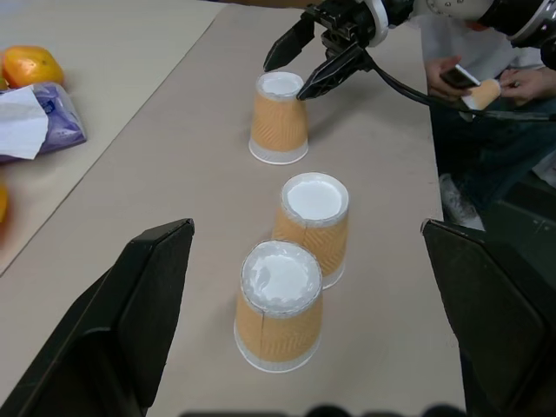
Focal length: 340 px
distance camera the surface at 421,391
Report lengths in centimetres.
Approx. 24.1 cm.
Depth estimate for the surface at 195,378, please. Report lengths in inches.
Approx. 9.7 in.
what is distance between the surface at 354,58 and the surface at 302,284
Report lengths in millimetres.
Approx. 254 mm.
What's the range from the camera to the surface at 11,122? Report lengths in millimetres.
Approx. 370 mm.
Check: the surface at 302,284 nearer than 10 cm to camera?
No.
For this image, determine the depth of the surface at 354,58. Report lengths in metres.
Approx. 0.350 m.
